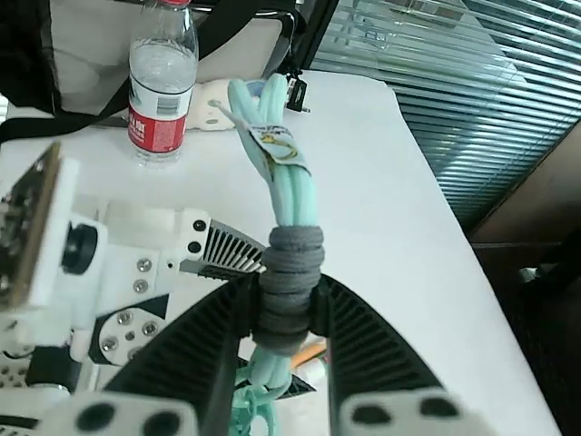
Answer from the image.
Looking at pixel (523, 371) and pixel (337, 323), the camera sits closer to pixel (337, 323).
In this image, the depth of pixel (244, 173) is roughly 53.4 cm.
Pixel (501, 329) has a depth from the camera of 55.1 cm.
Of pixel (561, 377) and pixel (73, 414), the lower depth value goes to pixel (73, 414).
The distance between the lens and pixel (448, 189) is 125.4 cm.
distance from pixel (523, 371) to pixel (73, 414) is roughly 58.5 cm
